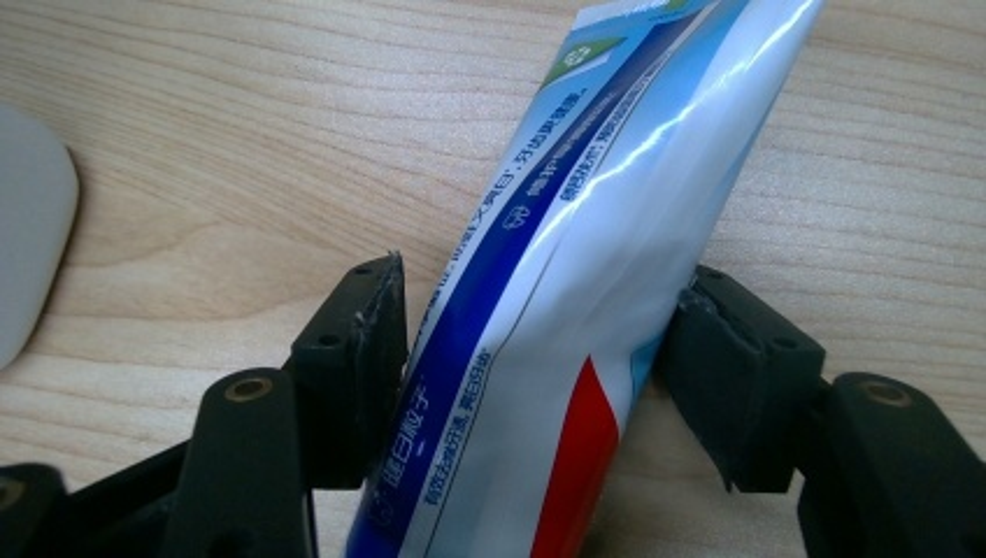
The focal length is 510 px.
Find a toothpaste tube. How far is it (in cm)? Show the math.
Position in the image: (570, 268)
Edges: (467, 225), (669, 315)
Size in the image = sqrt((669 - 467)**2 + (315 - 225)**2) = 221 px
Physical size ~ 3.5 cm
Distance from the camera = focal length * physical size / size in the image = 510 * 3.5 / 221 = 8.1 cm
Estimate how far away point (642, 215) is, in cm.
7.4
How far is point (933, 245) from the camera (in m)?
0.10
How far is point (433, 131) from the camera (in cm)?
11.8
